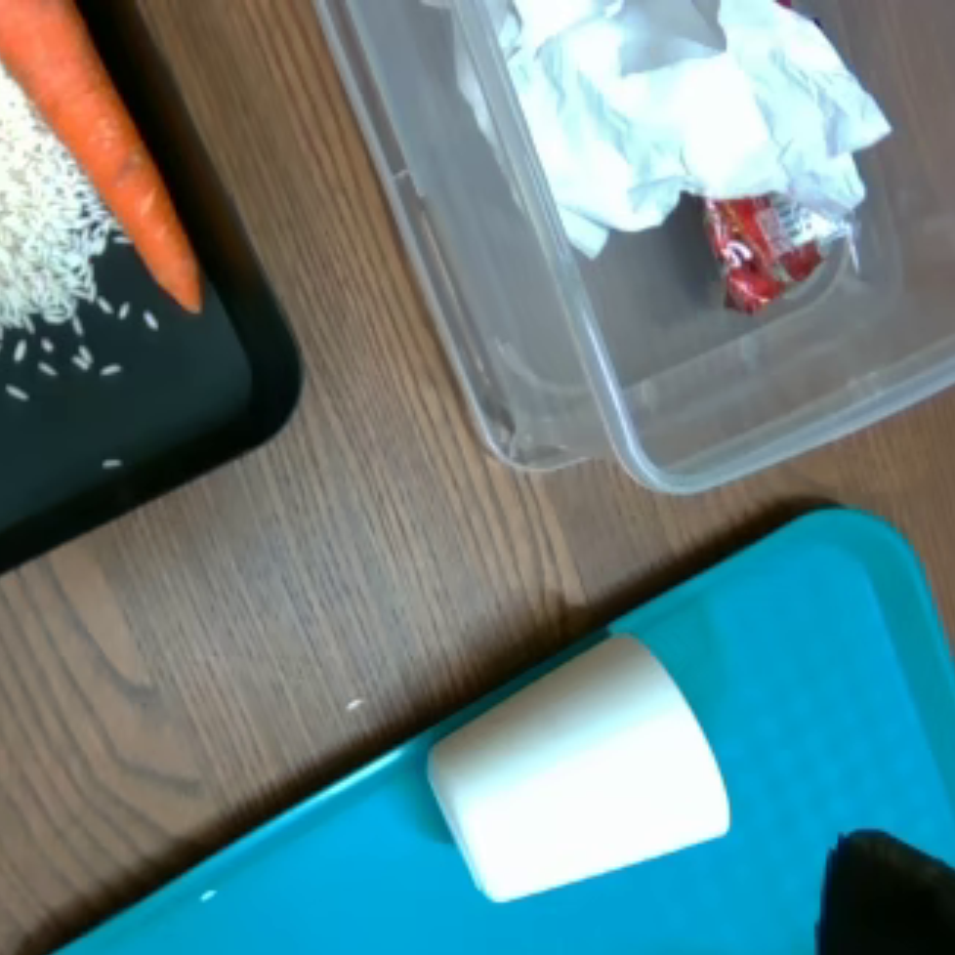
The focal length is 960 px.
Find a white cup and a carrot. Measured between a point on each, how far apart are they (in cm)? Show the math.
White cup: at (575, 777), depth ≈ 31.9 cm
Carrot: at (65, 103), depth ≈ 27.8 cm
Gap in the image plane ≈ 26.2 cm
Depth gap = 31.9 - 27.8 = 4.1 cm
Straight-line distance = sqrt(gap in the image plane^2 + depth gap^2) = sqrt(26.2^2 + 4.1^2) = 26.5 cm
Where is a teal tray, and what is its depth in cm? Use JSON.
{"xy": [326, 941], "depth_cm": 36.0}
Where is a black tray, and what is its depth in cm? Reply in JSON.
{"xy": [71, 455], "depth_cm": 31.7}
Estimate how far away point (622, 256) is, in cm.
35.9
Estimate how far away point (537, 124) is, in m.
0.32
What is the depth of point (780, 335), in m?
0.38
